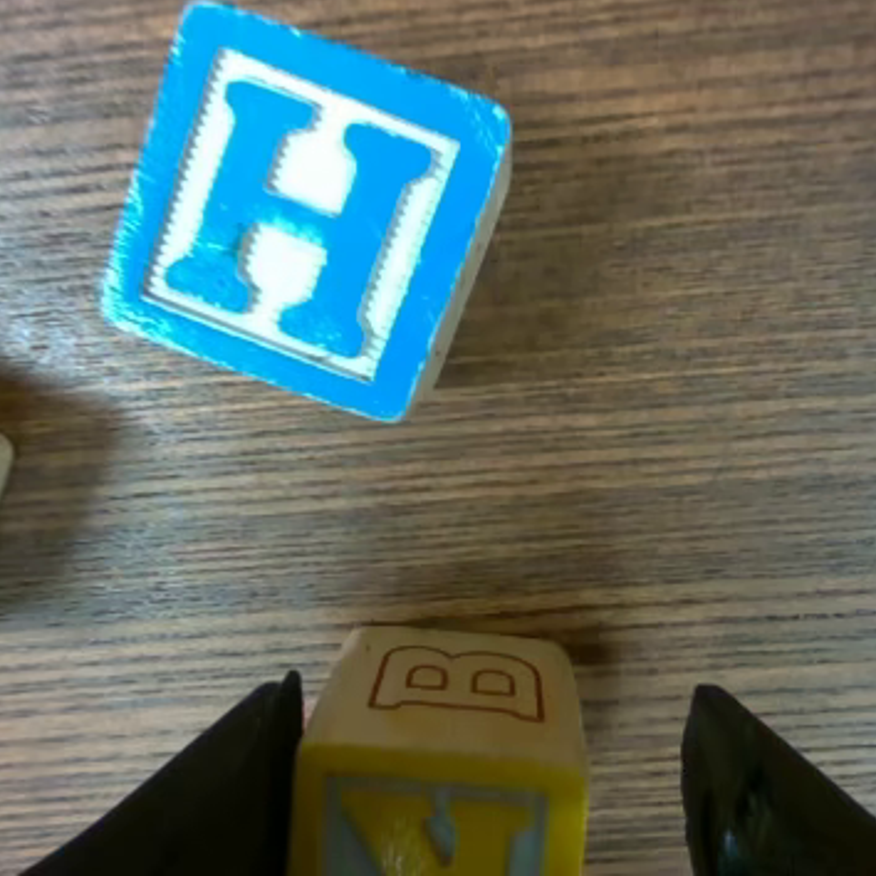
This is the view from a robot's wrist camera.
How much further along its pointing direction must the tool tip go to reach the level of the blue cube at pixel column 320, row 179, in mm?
Still 6mm.

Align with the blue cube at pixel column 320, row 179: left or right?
The answer is left.

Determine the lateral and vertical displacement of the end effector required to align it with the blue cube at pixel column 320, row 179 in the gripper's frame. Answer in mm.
It's 16mm to the left and 61mm up.

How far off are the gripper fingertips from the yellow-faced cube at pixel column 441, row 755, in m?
Around 0.017m, I'd say.

